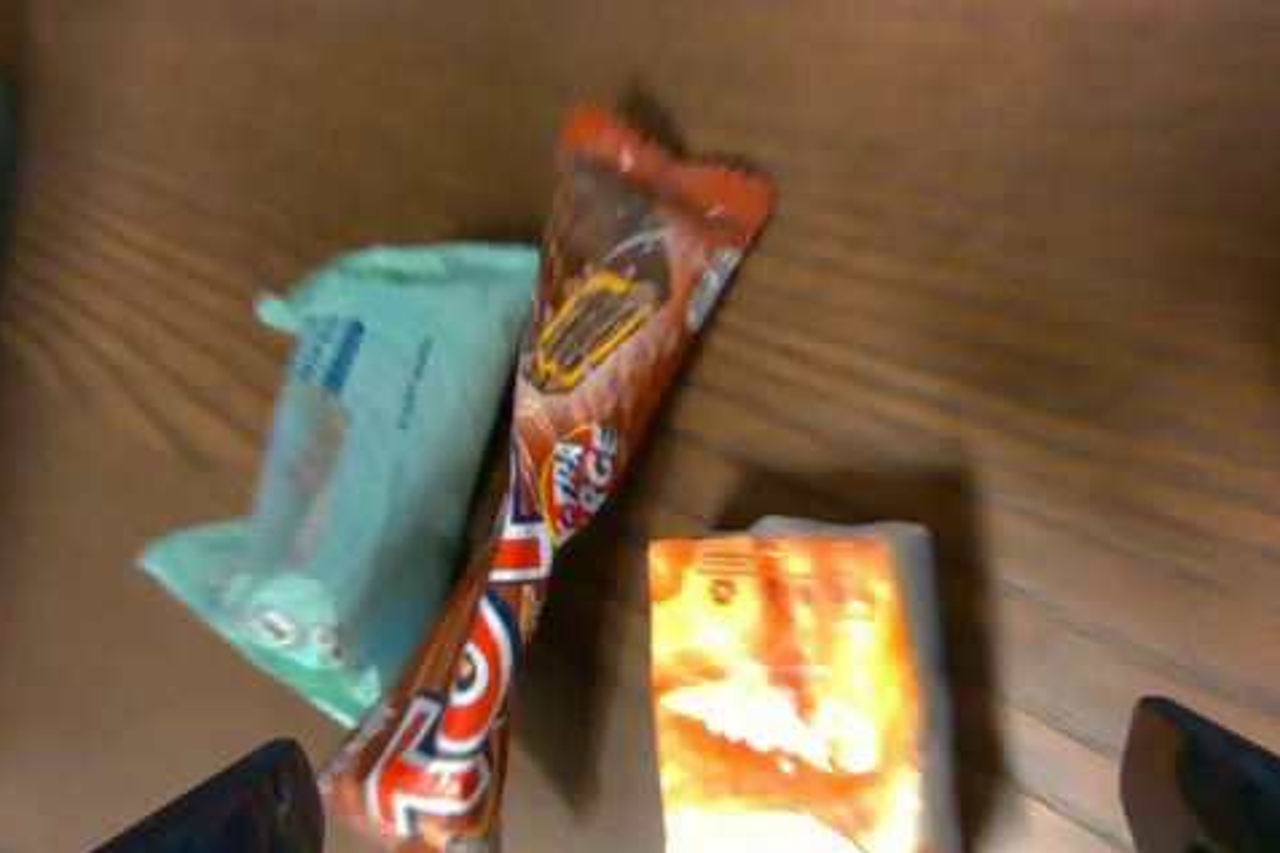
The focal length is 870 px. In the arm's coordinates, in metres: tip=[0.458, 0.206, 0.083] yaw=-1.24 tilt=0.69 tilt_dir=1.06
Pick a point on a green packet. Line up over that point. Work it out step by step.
Green packet: at (317, 578)
Going straight down, the gripper lands at: (865, 708)
Gap right in the picture ≈ -0.121 m
Gap up in the picture ≈ 0.019 m
Picture right, in the arm's axes = (cos(yaw), sin(yaw)) = (cos(-1.24), sin(-1.24)) = (0.325, -0.946)
Picture up, in the arm's axes = (-sin(yaw), cos(yaw)) = (0.946, 0.325)
Move = gap right × picture right + gap up × picture up = -0.121 × (0.325, -0.946) + 0.019 × (0.946, 0.325) = (-0.021, 0.121) m
New position = tip + move = (0.458, 0.206) + (-0.021, 0.121) = (0.437, 0.327) m
Distance to move = √((-0.021)² + 0.121²) = 0.123 m
Lined up to begin with (within 0.02 m)? 0.123 ≥ 0.02, so no
